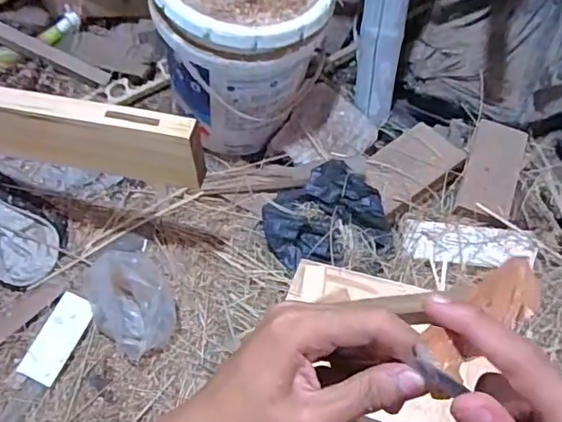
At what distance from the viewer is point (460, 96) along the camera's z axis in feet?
3.630

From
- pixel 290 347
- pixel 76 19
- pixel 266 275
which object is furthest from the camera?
pixel 76 19

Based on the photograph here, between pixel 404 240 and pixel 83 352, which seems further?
pixel 404 240

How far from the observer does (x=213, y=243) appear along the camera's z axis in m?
0.964

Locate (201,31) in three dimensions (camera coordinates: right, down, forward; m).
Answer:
(-0.121, -0.259, 0.826)

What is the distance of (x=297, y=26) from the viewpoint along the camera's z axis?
0.841 metres

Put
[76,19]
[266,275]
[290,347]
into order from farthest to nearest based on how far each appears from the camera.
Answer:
[76,19] → [266,275] → [290,347]

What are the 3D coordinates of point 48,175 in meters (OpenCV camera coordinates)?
(-0.443, -0.061, 1.001)

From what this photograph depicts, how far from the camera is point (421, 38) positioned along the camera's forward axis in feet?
3.770

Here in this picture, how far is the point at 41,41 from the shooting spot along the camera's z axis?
47.19 inches

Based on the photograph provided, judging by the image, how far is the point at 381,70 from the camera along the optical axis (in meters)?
1.050

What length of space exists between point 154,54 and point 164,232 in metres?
0.422

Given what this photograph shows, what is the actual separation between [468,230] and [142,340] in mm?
611

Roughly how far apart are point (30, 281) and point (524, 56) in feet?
3.336

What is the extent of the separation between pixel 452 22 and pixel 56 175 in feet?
2.794

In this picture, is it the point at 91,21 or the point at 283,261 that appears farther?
the point at 91,21

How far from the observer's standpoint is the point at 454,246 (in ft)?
3.148

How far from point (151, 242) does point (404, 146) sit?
522 millimetres

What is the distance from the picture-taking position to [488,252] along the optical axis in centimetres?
94.3

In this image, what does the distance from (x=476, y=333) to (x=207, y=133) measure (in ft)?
2.842

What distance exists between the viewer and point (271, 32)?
82.6 centimetres

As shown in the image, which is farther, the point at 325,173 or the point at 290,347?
the point at 325,173

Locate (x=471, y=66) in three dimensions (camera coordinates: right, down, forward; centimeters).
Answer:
(37.0, -27.2, 111.3)
